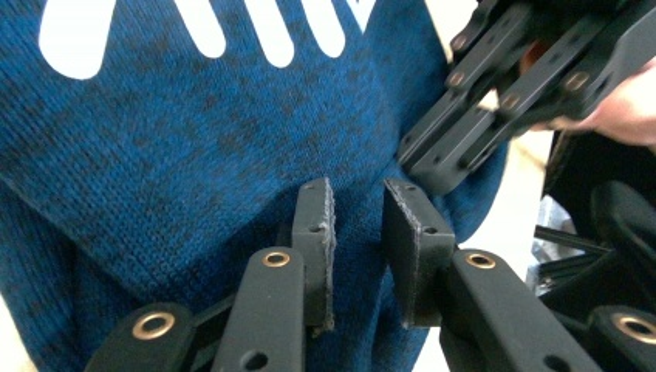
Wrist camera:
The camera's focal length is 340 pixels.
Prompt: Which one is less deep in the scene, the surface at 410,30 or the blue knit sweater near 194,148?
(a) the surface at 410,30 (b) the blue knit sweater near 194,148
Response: b

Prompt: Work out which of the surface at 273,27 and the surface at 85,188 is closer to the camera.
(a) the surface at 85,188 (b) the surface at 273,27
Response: a

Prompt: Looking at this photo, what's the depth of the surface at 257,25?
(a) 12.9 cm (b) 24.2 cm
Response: a

